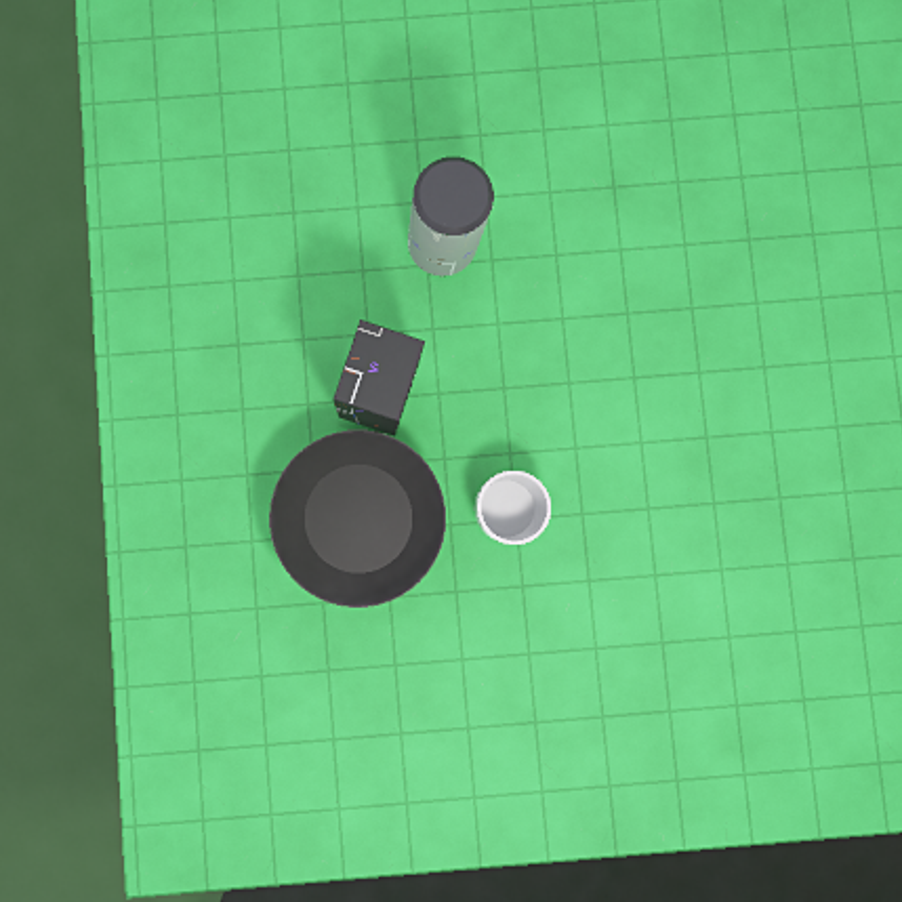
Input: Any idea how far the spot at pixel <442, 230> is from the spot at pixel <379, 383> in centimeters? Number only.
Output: 10.8
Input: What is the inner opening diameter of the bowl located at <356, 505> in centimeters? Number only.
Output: 12.3
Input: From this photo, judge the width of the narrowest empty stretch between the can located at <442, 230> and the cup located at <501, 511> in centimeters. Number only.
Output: 15.5
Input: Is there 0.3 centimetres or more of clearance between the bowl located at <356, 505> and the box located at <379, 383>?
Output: yes
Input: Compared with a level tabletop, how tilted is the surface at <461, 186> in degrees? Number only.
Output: 0
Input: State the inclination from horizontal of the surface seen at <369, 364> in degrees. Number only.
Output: 0
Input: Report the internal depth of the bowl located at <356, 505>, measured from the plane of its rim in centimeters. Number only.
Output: 4.1
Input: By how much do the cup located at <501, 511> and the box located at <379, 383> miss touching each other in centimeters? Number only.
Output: 7.3
